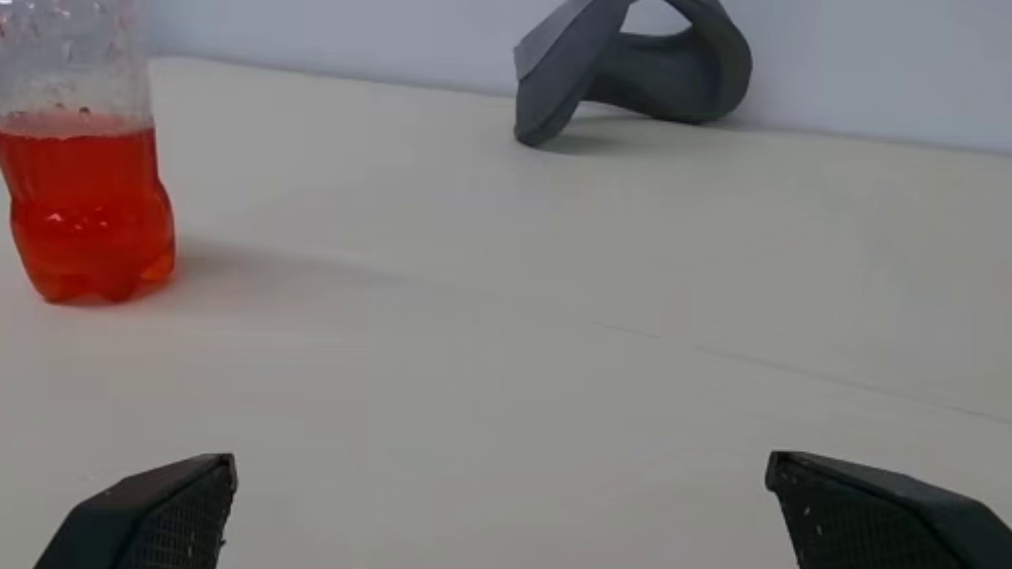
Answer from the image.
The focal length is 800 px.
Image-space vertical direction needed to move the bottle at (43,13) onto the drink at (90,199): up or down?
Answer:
down
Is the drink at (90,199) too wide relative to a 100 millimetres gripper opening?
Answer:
no
